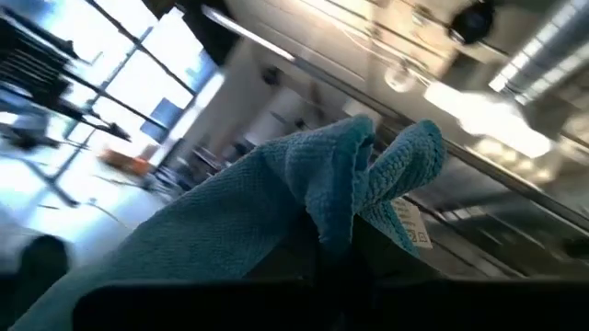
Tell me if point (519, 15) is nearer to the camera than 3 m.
yes
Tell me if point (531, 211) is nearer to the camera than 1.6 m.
no
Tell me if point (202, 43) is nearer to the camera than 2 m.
no
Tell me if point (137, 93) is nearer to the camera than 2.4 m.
no
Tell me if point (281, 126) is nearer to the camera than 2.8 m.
no
